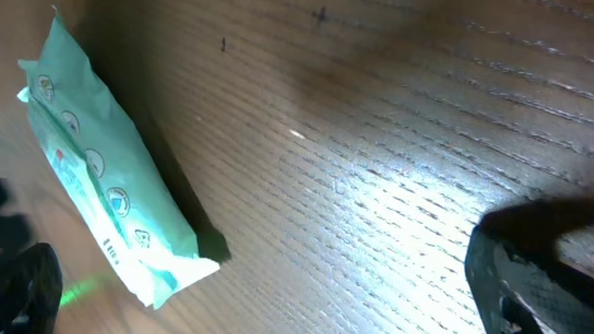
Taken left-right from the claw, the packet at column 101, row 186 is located 6 cm left.
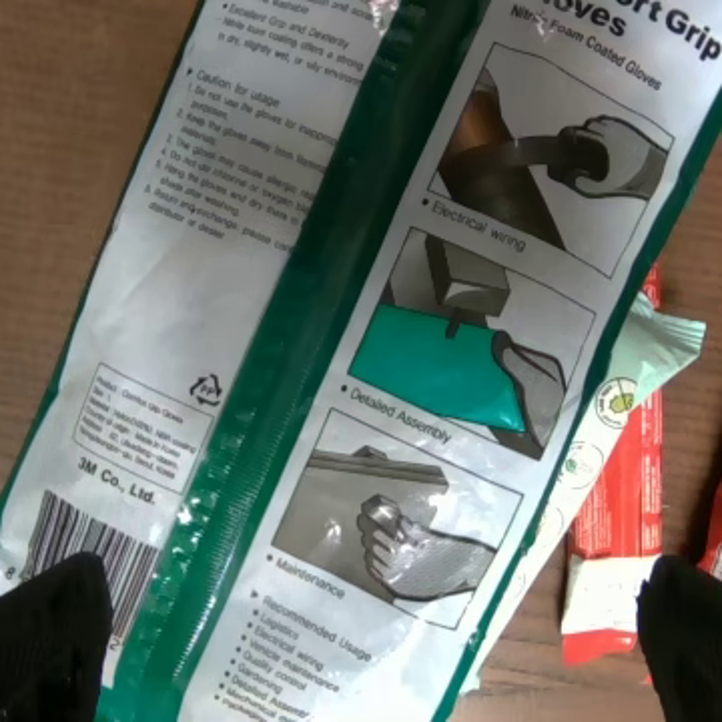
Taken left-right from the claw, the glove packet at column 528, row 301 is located 4 cm right.
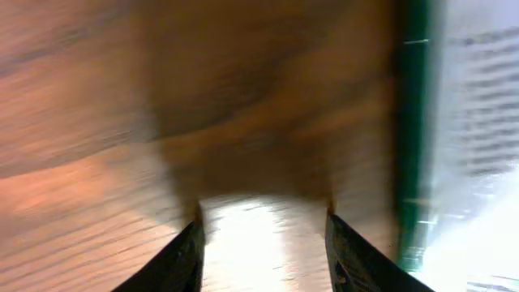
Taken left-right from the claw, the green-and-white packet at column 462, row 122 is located 7 cm right.
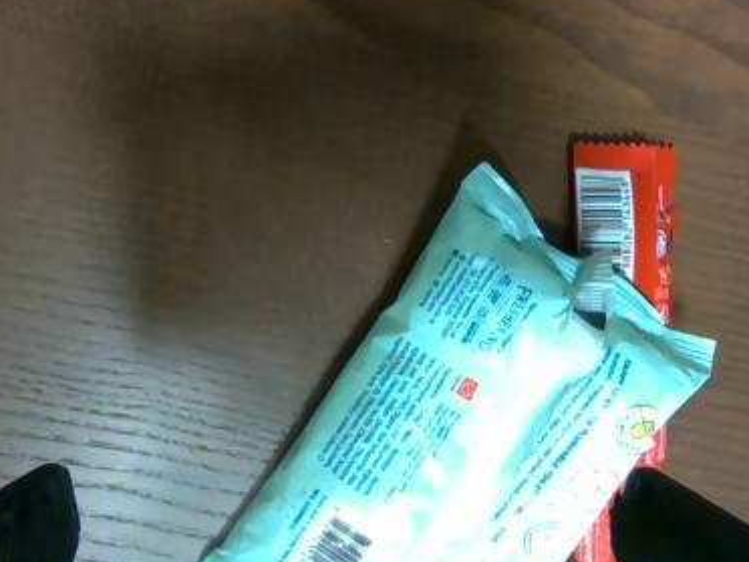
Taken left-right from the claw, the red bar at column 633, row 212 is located 8 cm right.
